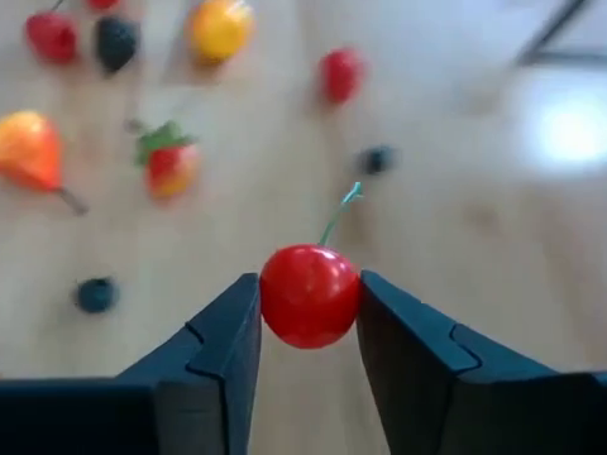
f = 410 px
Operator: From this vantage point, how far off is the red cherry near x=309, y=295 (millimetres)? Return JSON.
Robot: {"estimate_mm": 96}
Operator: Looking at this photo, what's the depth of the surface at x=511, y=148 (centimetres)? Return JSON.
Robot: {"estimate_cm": 24.1}
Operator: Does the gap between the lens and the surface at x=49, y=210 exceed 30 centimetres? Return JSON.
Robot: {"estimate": false}
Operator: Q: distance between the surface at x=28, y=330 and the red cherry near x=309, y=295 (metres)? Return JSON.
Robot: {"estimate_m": 0.127}
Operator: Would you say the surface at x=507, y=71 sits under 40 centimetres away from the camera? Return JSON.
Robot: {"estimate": true}
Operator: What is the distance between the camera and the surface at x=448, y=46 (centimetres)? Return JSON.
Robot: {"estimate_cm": 26.7}
